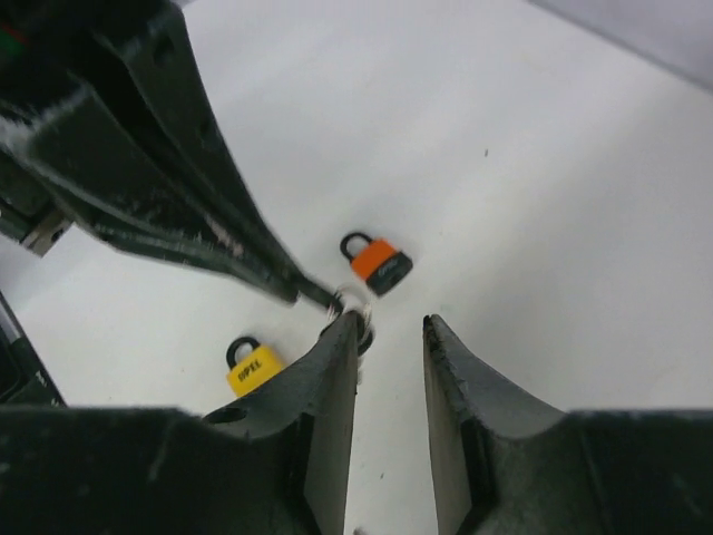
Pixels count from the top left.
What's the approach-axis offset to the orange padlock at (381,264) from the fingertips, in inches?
7.9
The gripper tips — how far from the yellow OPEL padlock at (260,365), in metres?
0.286
